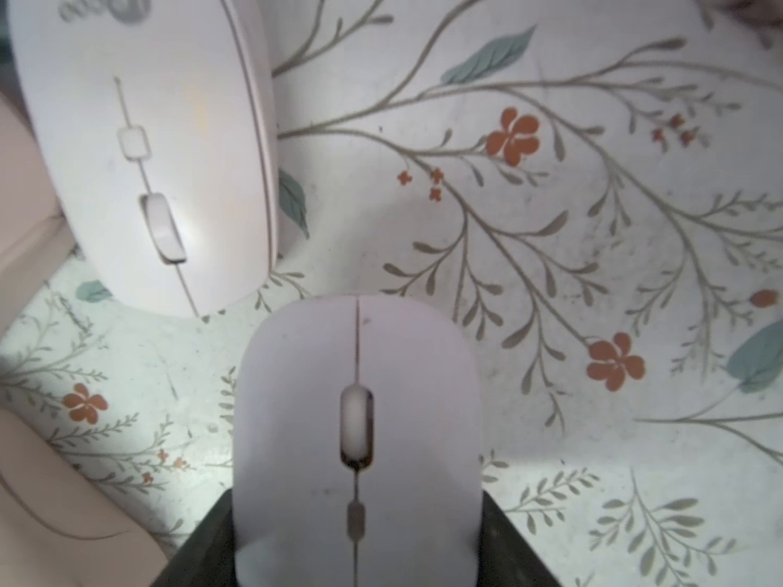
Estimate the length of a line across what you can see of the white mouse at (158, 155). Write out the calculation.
Physical size ≈ 5.8 cm
Edge pixels: (45, 160), (274, 151)
Size in the image = √((274 - 45)² + (160 - 151)²) = 229 px
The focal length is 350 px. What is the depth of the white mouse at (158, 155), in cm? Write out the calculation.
Distance = focal length · physical size / size in the image = 350 · 5.8 / 229 = 8.9 cm
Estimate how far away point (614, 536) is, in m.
0.127
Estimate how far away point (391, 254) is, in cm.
11.6
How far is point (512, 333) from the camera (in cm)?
11.8
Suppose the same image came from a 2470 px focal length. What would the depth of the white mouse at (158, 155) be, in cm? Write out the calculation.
Distance = focal length · physical size / size in the image = 2470 · 5.8 / 229 = 62.6 cm
